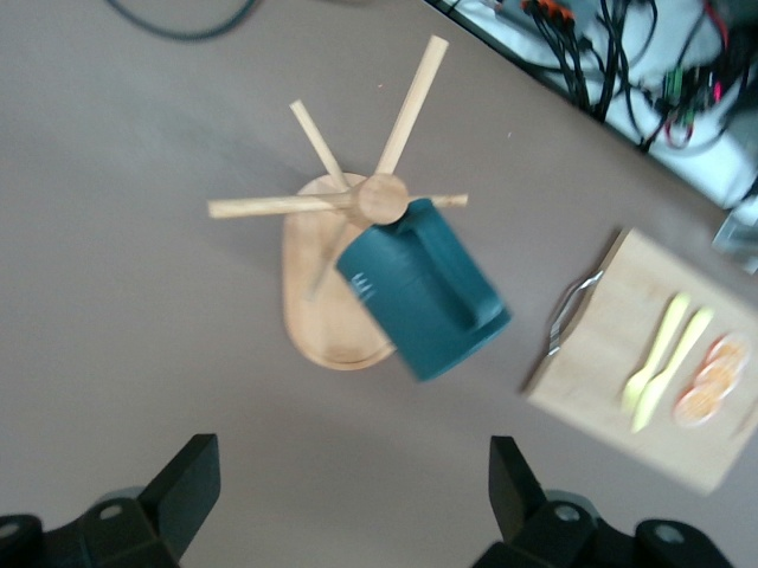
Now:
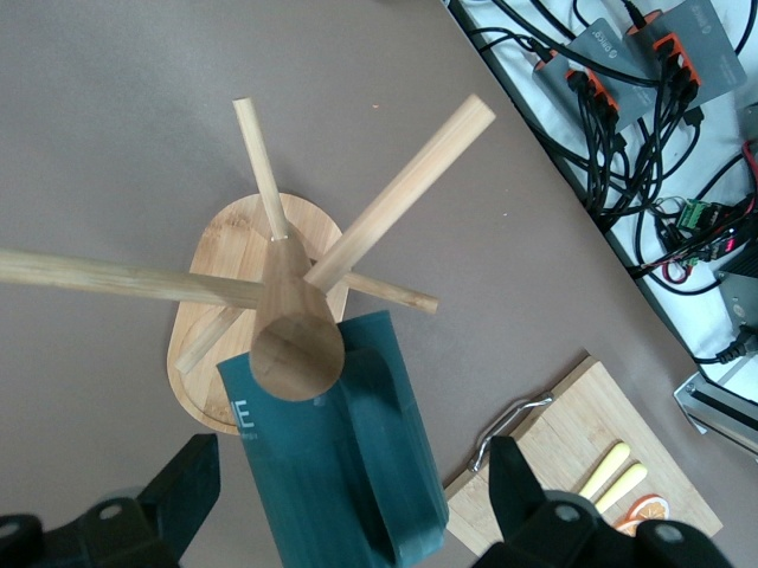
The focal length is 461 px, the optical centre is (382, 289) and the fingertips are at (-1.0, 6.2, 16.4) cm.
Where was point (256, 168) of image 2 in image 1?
[316, 146]
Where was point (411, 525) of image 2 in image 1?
[479, 294]
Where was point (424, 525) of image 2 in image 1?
[487, 295]
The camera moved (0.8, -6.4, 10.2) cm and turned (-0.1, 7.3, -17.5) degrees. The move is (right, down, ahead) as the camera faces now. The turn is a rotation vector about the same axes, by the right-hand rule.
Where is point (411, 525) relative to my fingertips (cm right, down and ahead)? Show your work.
In image 1: (479, 294)
Lens distortion: small
With the camera's turn undone = (479, 294) rotated by (0.1, -7.3, 17.5) degrees = (414, 313)
Parallax in y = 313 − 525 = -212 px
Pixels from centre = 313 − 289 = 24 px
Depth = (focal length × move down − pixels from centre × move ahead) ÷ parallax = (461 × (-6.4) − 24 × 10.2) ÷ (-212) = (-2950.4 − 244.8) ÷ (-212) = -3195.2 ÷ (-212) = 15.1 cm
Right of the camera = (x − centre x) × depth ÷ focal length = (411 − 382) × 15.1 ÷ 461 = 0.9 cm
Down from the camera = (y − centre y) × depth ÷ focal length = (525 − 289) × 15.1 ÷ 461 = 7.7 cm
Offset = (right, down, depth) − fingertips = (0.9, 7.7, 15.1) − (-1.0, 6.2, 16.4) = (1.9, 1.5, -1.3) cm
Would closing now pinch that exact spot? maybe
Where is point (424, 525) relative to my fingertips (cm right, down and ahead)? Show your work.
In image 1: (487, 295)
Lens distortion: small
With the camera's turn undone = (487, 295) rotated by (0.1, -7.3, 17.5) degrees = (421, 316)
Parallax in y = 316 − 525 = -209 px
Pixels from centre = 316 − 289 = 27 px
Depth = (focal length × move down − pixels from centre × move ahead) ÷ parallax = (461 × (-6.4) − 27 × 10.2) ÷ (-209) = (-2950.4 − 275.4) ÷ (-209) = -3225.8 ÷ (-209) = 15.4 cm
Right of the camera = (x − centre x) × depth ÷ focal length = (424 − 382) × 15.4 ÷ 461 = 1.4 cm
Down from the camera = (y − centre y) × depth ÷ focal length = (525 − 289) × 15.4 ÷ 461 = 7.9 cm
Offset = (right, down, depth) − fingertips = (1.4, 7.9, 15.4) − (-1.0, 6.2, 16.4) = (2.4, 1.7, -1.0) cm
Would closing now pinch that exact spot? maybe
